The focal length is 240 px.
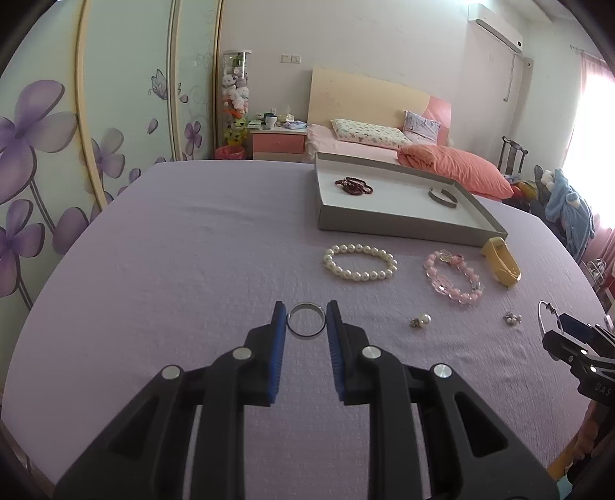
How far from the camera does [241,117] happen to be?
1.791m

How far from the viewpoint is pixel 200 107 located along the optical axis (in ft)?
4.926

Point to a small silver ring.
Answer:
[306, 325]

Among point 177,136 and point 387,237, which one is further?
point 177,136

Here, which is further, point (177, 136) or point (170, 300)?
point (177, 136)

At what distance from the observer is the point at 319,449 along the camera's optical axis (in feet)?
0.371

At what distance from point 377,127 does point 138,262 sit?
2.130m

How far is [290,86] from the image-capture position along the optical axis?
176.6cm

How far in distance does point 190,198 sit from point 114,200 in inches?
6.42

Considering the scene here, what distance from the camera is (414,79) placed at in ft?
5.529

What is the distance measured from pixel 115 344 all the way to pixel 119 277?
8.4cm

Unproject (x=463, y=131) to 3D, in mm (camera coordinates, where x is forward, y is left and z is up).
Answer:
(2004, -1794, 1371)

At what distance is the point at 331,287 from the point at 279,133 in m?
1.855

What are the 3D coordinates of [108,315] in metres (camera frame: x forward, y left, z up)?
(0.160, 0.189, -0.061)

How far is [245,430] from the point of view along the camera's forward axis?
0.119 m

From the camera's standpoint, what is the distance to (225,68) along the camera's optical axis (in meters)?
1.472

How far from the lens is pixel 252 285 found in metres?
0.215

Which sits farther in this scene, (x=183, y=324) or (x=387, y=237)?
(x=387, y=237)
